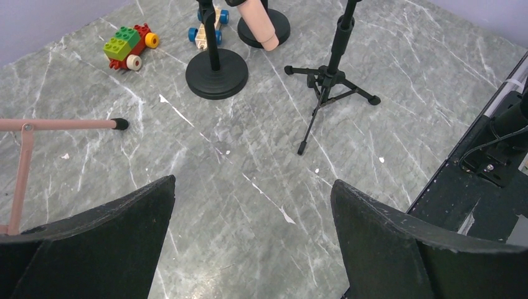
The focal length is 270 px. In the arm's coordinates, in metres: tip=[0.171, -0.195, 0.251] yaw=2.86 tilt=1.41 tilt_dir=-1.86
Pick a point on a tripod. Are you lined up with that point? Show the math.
Tripod: pixel (327, 76)
Going straight down, the gripper lands at: (255, 253)
Offset right in the image ≈ 0.100 m
Offset up in the image ≈ 0.231 m
Image right, in the arm's axes = (cos(yaw), sin(yaw)) = (cos(2.86), sin(2.86)) = (-0.961, 0.278)
Image up, in the arm's axes = (-sin(yaw), cos(yaw)) = (-0.278, -0.961)
Move = offset right × image right + offset up × image up = 0.100 × (-0.961, 0.278) + 0.231 × (-0.278, -0.961) = (-0.160, -0.194) m
Goal = tip + move = (0.171, -0.195) + (-0.160, -0.194) = (0.011, -0.389) m
Distance to move = √((-0.160)² + (-0.194)²) = 0.251 m
Lined up (within 0.02 m)? 0.251 ≥ 0.02, so no
